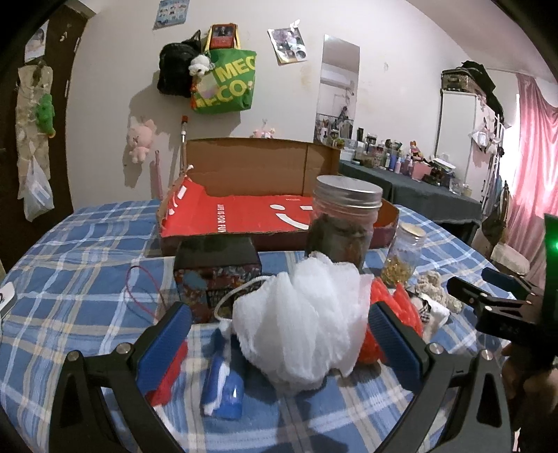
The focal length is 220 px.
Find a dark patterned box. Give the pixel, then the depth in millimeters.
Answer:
[216, 275], 154 millimeters

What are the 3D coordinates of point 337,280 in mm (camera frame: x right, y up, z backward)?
(34, -23, -123)

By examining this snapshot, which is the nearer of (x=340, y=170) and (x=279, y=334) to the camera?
(x=279, y=334)

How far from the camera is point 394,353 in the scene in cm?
7.2

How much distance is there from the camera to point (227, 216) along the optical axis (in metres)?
0.382

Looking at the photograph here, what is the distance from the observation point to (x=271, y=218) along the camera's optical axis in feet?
1.265

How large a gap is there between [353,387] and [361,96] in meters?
1.644

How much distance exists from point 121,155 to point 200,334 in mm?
1383

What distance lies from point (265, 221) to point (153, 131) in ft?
3.691

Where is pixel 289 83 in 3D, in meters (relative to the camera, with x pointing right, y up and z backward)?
(0.062, 0.976, -1.057)

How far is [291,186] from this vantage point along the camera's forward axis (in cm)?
51.4

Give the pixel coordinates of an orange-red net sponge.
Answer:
(401, 306)

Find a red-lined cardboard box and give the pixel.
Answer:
(243, 216)

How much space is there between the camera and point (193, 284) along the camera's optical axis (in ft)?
0.499

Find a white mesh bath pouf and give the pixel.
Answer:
[300,320]

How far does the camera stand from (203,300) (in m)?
0.163

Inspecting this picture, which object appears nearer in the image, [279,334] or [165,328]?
[165,328]

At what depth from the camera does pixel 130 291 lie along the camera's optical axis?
188 millimetres

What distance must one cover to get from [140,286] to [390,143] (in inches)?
64.75

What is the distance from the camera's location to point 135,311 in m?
0.168

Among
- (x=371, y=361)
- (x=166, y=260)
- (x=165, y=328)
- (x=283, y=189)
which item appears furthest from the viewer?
(x=283, y=189)

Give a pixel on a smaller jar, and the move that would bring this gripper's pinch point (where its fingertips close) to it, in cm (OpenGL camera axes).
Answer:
[405,251], offset (15.1, 2.4, -9.5)
